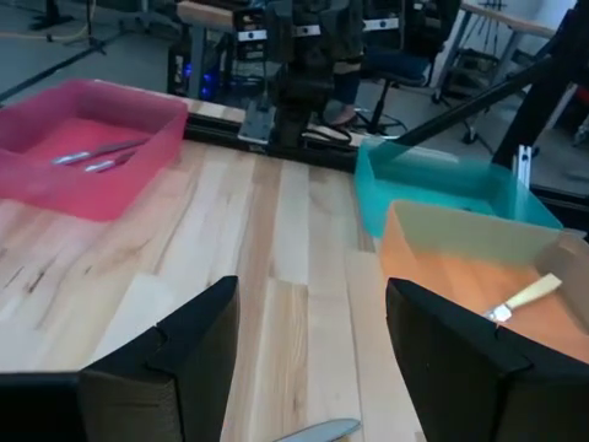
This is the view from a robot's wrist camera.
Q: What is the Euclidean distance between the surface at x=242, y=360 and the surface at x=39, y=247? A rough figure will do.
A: 0.24 m
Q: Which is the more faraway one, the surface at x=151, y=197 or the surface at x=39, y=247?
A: the surface at x=151, y=197
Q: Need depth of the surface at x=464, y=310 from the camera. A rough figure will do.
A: 0.08 m
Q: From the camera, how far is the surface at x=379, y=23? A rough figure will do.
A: 0.42 m
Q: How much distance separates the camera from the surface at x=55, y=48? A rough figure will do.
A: 3.14 m
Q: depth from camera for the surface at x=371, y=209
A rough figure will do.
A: 0.53 m
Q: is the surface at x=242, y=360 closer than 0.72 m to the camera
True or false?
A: true
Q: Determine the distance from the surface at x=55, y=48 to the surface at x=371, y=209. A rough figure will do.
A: 3.61 m
